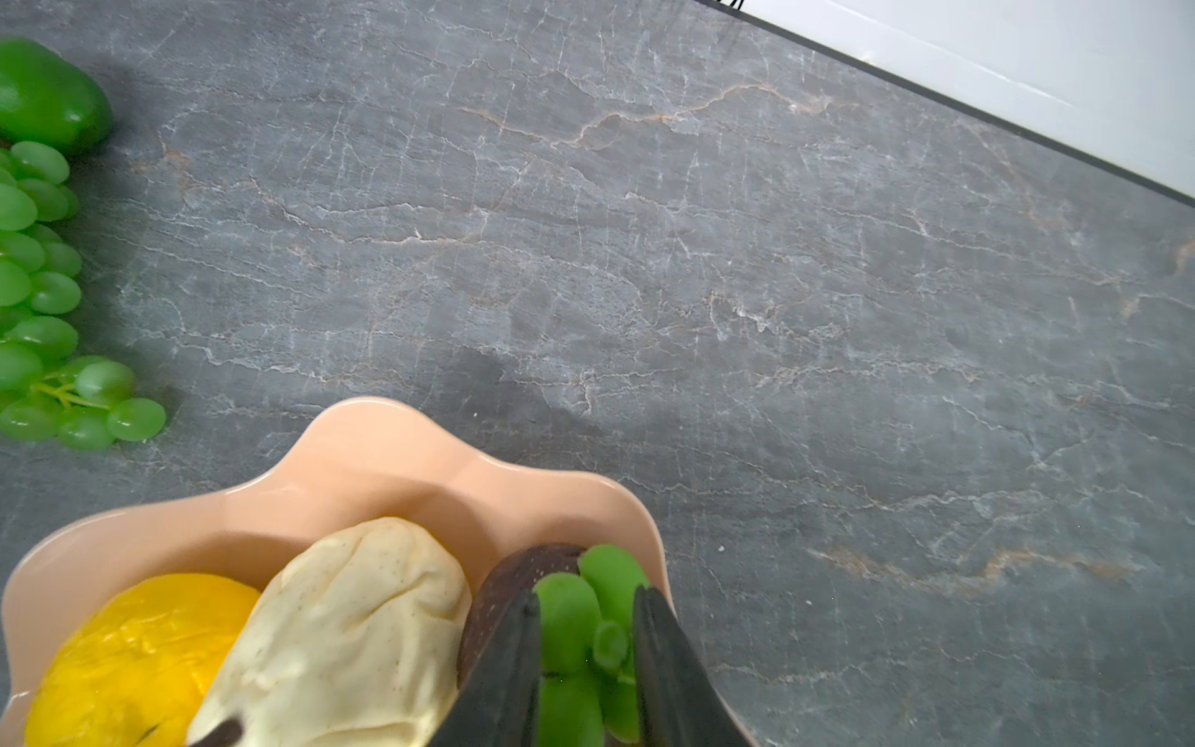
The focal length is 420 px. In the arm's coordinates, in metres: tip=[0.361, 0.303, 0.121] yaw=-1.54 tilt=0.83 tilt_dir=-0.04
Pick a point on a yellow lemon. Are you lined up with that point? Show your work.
Yellow lemon: pixel (131, 675)
Going straight down, the gripper lands at: (579, 609)
Offset right in the picture ≈ -0.118 m
Offset up in the picture ≈ -0.016 m
Picture right, in the arm's axes = (cos(yaw), sin(yaw)) = (cos(-1.54), sin(-1.54)) = (0.031, -1.000)
Picture up, in the arm's axes = (-sin(yaw), cos(yaw)) = (1.000, 0.031)
Move = offset right · picture right + offset up · picture up = -0.118 · (0.031, -1.000) + (-0.016) · (1.000, 0.031) = (-0.020, 0.118) m
New position = tip + move = (0.361, 0.303) + (-0.020, 0.118) = (0.341, 0.421) m
Length of the move = √((-0.020)² + 0.118²) = 0.120 m
Lined up (within 0.02 m)? 0.120 ≥ 0.02, so no
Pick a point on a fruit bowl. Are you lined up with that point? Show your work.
Fruit bowl: pixel (371, 462)
Going straight down, the gripper lands at: (579, 609)
Offset right in the picture ≈ -0.073 m
Offset up in the picture ≈ 0.039 m
Picture right, in the arm's axes = (cos(yaw), sin(yaw)) = (cos(-1.54), sin(-1.54)) = (0.031, -1.000)
Picture up, in the arm's axes = (-sin(yaw), cos(yaw)) = (1.000, 0.031)
Move = offset right · picture right + offset up · picture up = -0.073 · (0.031, -1.000) + 0.039 · (1.000, 0.031) = (0.037, 0.074) m
New position = tip + move = (0.361, 0.303) + (0.037, 0.074) = (0.398, 0.377) m
Length of the move = √(0.037² + 0.074²) = 0.083 m
Lined up (within 0.02 m)? 0.083 ≥ 0.02, so no
